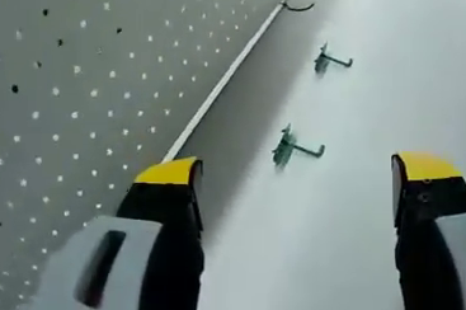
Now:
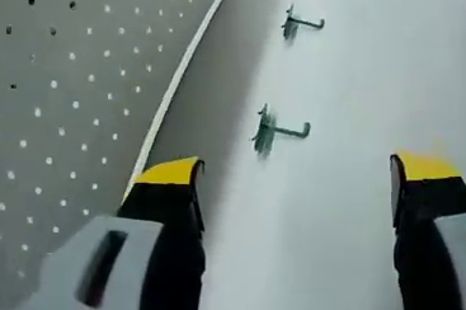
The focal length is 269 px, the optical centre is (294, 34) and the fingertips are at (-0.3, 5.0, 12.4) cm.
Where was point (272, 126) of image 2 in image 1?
[292, 144]
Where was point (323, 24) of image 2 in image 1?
[351, 63]
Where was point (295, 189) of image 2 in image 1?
[303, 202]
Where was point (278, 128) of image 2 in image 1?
[297, 146]
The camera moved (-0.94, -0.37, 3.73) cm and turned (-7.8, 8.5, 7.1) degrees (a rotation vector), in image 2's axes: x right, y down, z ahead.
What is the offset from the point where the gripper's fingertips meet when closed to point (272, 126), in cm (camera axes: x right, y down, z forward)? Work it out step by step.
Match in image 1: (292, 144)
Lens distortion: too large to triangulate
Depth by eye ≈ 22.6 cm
Right of the camera ≈ -2.0 cm
Down from the camera ≈ 8.1 cm
Offset = (right, down, depth) − fingertips = (-2.0, 8.1, 22.6) − (-0.3, 5.0, 12.4) = (-1.7, 3.1, 10.2) cm
Between the fingers? no
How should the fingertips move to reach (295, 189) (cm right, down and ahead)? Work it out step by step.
Match in image 1: (303, 202)
Lens distortion: too large to triangulate
Depth by eye ≈ 18.8 cm
Right of the camera ≈ 0.0 cm
Down from the camera ≈ 12.3 cm
Offset = (right, down, depth) − fingertips = (0.0, 12.3, 18.8) − (-0.3, 5.0, 12.4) = (0.3, 7.3, 6.4) cm
Between the fingers? no
